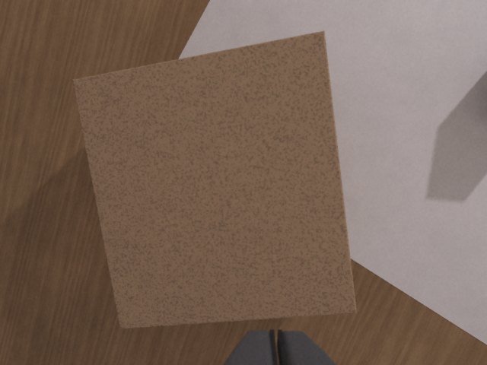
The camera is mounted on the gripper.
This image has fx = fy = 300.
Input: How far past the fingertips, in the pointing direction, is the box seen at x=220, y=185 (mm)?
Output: 83 millimeters
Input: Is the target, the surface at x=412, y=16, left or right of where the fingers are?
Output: Right
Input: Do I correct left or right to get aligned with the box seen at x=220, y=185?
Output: Left
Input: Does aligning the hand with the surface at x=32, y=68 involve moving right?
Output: Nope
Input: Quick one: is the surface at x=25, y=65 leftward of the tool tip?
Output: Yep
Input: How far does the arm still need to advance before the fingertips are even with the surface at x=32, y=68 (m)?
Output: 0.190 meters
